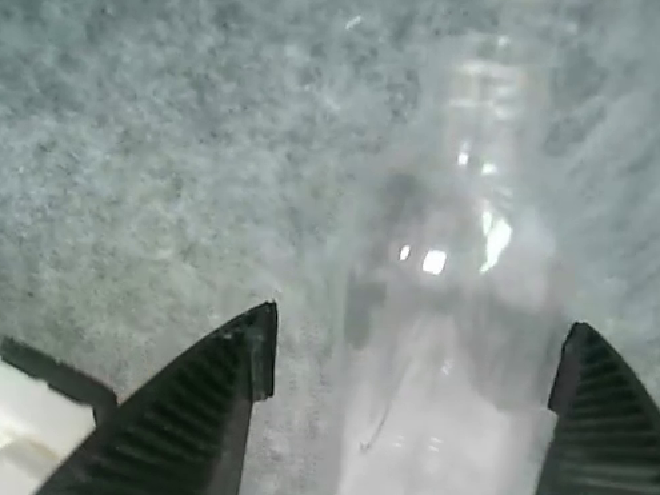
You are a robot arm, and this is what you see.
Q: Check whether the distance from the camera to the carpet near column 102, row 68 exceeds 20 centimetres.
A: No
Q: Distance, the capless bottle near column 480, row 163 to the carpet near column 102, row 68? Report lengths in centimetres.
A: 7.9
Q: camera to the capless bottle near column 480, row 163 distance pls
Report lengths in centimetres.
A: 11.8
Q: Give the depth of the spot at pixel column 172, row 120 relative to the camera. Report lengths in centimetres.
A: 12.6
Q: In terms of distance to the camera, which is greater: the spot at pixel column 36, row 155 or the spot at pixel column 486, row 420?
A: spot at pixel column 486, row 420
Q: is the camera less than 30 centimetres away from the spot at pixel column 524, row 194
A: Yes
